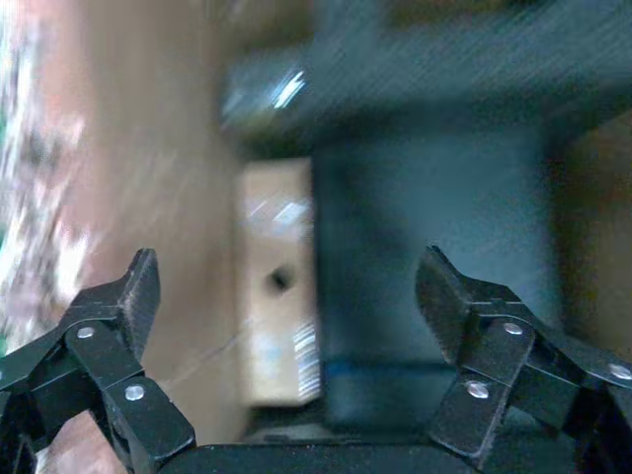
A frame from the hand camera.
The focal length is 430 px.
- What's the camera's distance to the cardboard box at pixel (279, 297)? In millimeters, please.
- 319 millimeters
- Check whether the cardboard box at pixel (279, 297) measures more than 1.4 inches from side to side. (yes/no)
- yes
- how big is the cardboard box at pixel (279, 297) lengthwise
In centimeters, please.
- 18.2 centimeters
